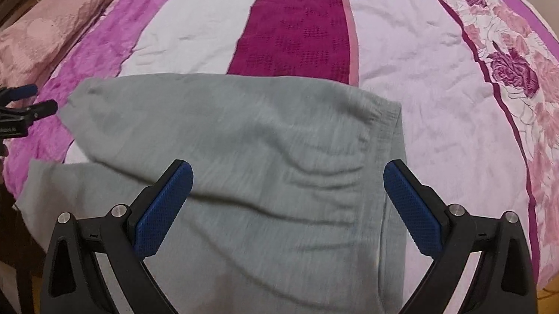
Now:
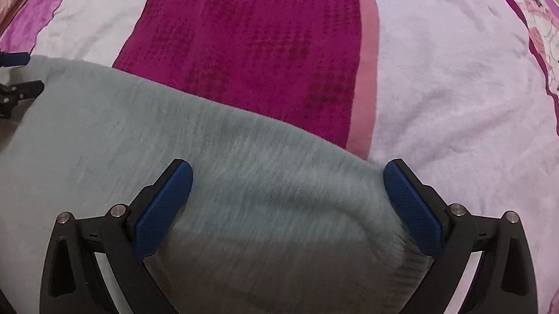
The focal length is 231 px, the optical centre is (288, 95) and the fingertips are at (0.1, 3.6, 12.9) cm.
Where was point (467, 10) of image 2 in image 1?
[412, 29]
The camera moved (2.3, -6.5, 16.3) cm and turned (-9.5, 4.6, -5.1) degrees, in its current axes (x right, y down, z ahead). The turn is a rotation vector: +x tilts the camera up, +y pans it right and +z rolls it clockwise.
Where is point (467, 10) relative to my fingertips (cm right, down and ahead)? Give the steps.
Same point in image 1: (412, 29)
Lens distortion: too large to triangulate
Depth by eye ≈ 14.8 cm
Right of the camera ≈ 15.9 cm
Down from the camera ≈ -7.6 cm
From the fingertips = (right, down, depth) - fingertips = (15.9, -7.6, 14.8) - (0.1, 3.6, 12.9) = (15.8, -11.2, 1.9) cm
Between the fingers? no
